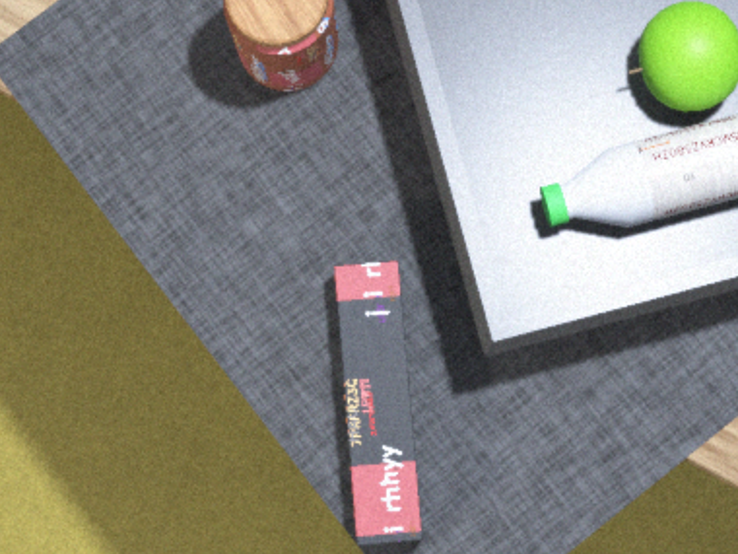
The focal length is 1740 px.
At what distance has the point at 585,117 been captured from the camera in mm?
1299

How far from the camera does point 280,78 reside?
126.5 centimetres

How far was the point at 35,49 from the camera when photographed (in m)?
1.316

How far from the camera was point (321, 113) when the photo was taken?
4.284ft

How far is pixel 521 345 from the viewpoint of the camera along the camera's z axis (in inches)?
49.52

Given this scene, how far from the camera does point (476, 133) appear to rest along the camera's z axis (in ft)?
4.261
